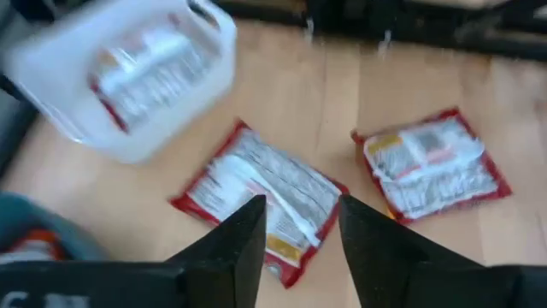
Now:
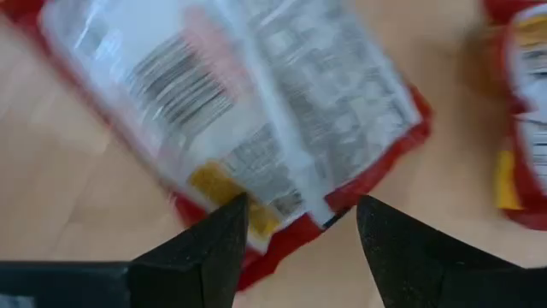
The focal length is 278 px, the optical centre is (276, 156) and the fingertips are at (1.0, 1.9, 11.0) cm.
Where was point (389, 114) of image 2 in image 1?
[327, 194]
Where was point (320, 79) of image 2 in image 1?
[297, 191]
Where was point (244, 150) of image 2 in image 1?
[279, 225]
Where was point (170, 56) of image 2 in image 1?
[244, 199]
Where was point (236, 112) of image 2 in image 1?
[273, 212]
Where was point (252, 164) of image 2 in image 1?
[283, 230]
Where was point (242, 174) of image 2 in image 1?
[279, 238]
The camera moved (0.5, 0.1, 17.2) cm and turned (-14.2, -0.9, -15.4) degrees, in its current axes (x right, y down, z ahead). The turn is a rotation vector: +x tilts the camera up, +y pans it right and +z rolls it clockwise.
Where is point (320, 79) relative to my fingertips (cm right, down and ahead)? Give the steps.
Same point in image 1: (297, 191)
Lens distortion: small
Without the rotation = (297, 191) rotated by (14.2, 0.9, 15.4) degrees = (301, 128)
Parallax in y = 128 - 79 = 49 px
Pixels from centre = 128 - 156 = -28 px
Depth = (focal length · move down - pixels from centre · move ahead) / parallax = (278 · 0.1 - (-28) · 17.2) / 49 = (27.8 - (-481.6)) / 49 = 509.4 / 49 = 10.4 cm
Right of the camera = (x - centre x) · depth / focal length = (320 - 276) · 10.4 / 278 = 1.6 cm
Down from the camera = (y - centre y) · depth / focal length = (79 - 156) · 10.4 / 278 = -2.9 cm
From the fingertips = (right, down, depth) - fingertips = (1.6, -2.9, 10.4) - (1.0, 1.9, 11.0) = (0.6, -4.8, -0.6) cm
Between the fingers? no
